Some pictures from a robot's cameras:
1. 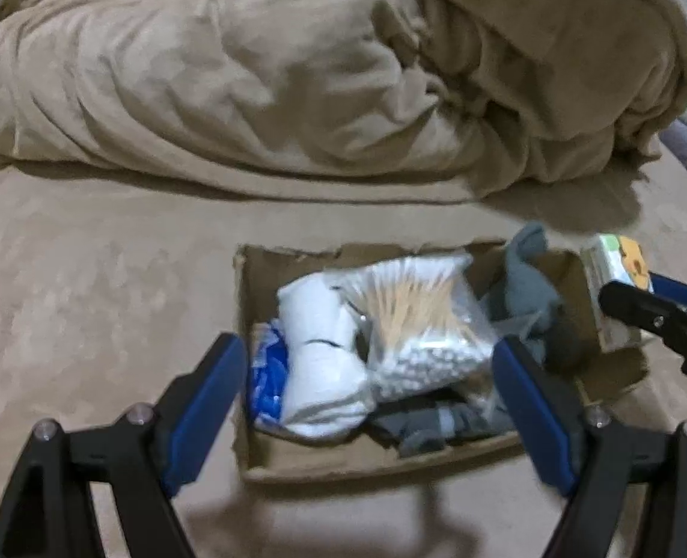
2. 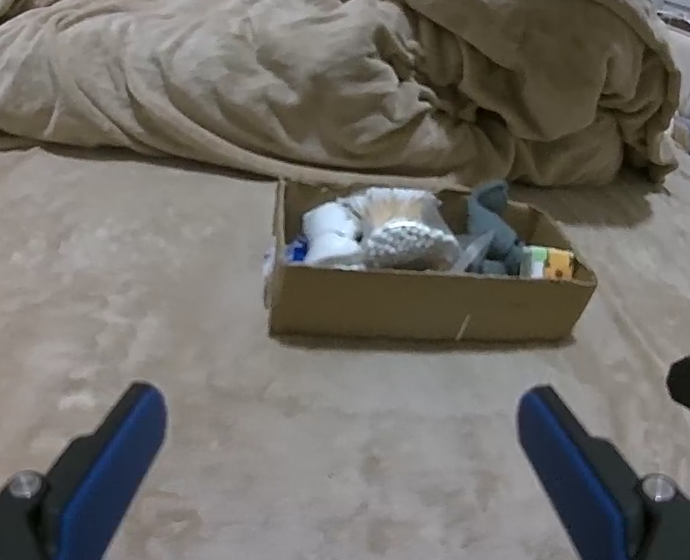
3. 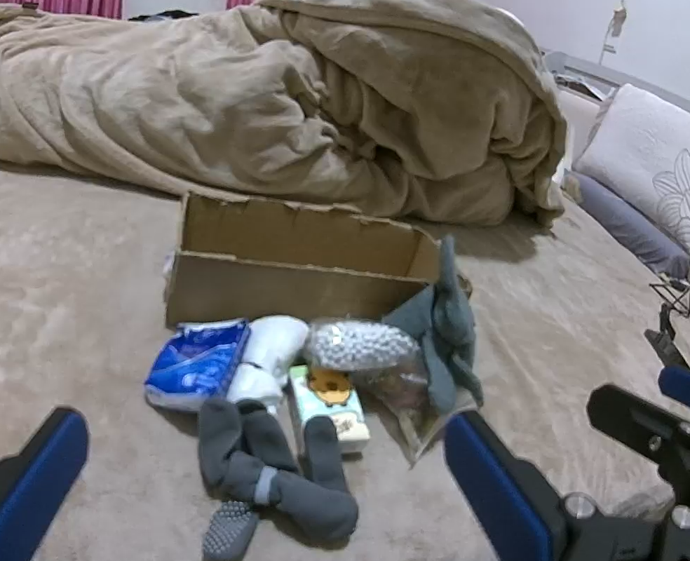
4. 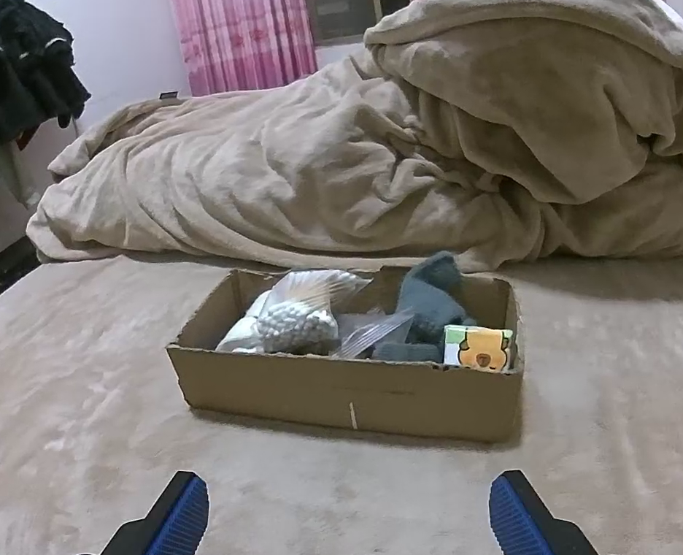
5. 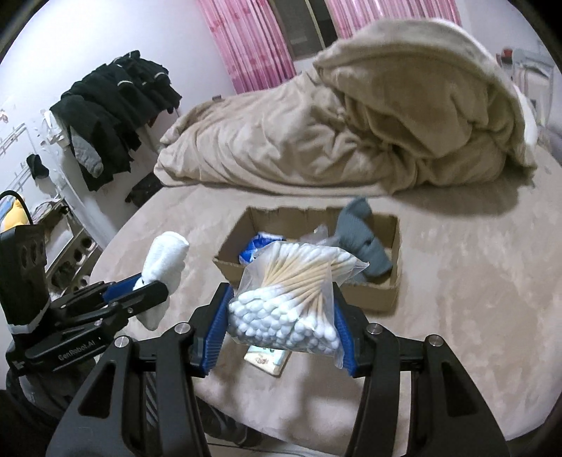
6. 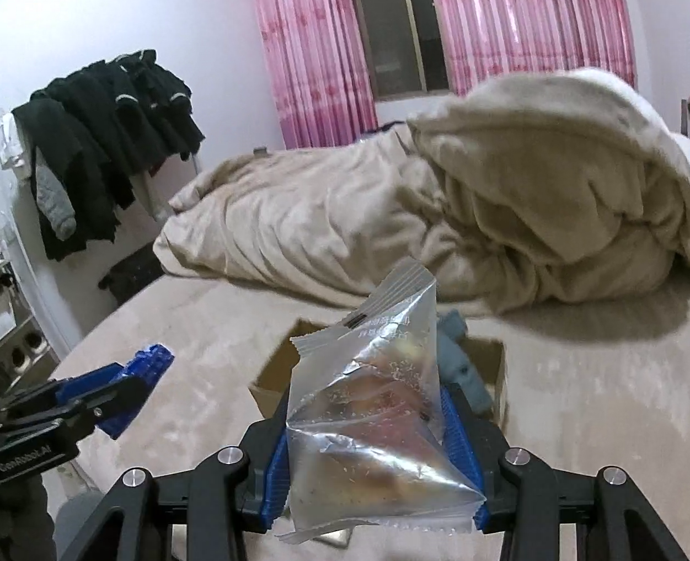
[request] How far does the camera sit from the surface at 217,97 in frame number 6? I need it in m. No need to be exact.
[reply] It's 2.29 meters away.
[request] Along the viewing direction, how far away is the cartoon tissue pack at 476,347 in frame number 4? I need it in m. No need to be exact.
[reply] Somewhere near 0.29 meters.
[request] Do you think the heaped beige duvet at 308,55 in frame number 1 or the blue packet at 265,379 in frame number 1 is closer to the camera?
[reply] The blue packet is closer.
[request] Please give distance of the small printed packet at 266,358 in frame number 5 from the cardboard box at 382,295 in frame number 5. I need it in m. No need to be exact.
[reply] Straight line: 0.16 meters.
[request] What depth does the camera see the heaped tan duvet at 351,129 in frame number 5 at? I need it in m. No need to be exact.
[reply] That's 0.40 meters.
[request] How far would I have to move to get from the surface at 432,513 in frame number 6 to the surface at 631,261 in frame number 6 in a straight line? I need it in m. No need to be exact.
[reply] roughly 0.55 meters
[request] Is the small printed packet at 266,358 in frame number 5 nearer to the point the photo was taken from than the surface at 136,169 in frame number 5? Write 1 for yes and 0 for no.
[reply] 1
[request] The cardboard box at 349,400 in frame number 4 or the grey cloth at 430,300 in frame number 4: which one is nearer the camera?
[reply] The closer one is the cardboard box.
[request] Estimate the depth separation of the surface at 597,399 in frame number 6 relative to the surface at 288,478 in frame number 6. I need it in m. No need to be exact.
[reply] Looks like 0.21 meters.
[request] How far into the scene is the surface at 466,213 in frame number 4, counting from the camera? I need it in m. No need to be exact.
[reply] Maybe 0.51 meters.
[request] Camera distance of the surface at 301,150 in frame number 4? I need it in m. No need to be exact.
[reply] Roughly 0.52 meters from the viewpoint.
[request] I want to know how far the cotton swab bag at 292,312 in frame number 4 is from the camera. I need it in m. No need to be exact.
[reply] The depth is 0.32 meters.
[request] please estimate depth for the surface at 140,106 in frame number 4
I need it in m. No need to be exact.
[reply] 0.90 meters, roughly.
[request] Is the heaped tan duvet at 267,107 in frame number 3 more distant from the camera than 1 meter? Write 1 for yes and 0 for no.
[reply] 0
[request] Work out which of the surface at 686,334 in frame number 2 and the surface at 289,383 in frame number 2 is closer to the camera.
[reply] Closer: the surface at 289,383 in frame number 2
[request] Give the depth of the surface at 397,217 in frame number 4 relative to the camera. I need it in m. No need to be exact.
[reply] 0.51 meters.
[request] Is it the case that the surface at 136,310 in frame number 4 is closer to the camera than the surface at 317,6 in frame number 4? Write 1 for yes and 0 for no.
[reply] 1
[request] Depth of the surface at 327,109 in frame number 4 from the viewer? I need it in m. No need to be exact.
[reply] 0.54 meters.
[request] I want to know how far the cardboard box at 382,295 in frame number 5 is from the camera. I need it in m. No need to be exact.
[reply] I'd say 0.21 meters.
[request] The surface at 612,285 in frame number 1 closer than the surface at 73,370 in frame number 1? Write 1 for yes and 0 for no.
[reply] 1
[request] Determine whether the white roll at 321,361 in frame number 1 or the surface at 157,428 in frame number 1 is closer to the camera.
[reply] Looks like the surface at 157,428 in frame number 1.
